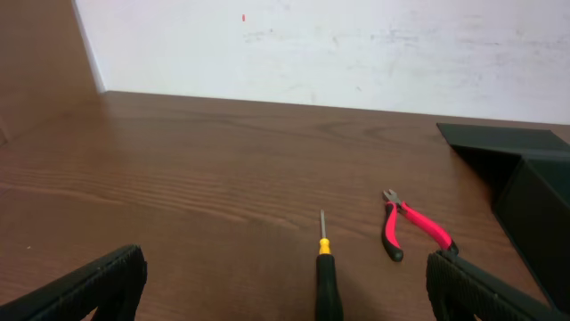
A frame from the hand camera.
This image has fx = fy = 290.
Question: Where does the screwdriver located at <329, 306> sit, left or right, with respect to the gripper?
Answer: Looks like right.

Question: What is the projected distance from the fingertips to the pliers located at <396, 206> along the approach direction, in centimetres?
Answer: 22.2 cm in the pointing direction.

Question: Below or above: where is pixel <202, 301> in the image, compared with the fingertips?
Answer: Pixel <202, 301> appears below the fingertips in the image.

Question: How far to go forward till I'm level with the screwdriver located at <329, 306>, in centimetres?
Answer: 9.4 cm more.

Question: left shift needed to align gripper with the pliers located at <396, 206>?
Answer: no

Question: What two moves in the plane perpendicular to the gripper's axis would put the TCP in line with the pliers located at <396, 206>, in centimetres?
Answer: It's 13.4 cm right and 13.3 cm down.

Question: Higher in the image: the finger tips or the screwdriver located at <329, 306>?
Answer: The finger tips are higher in the image.

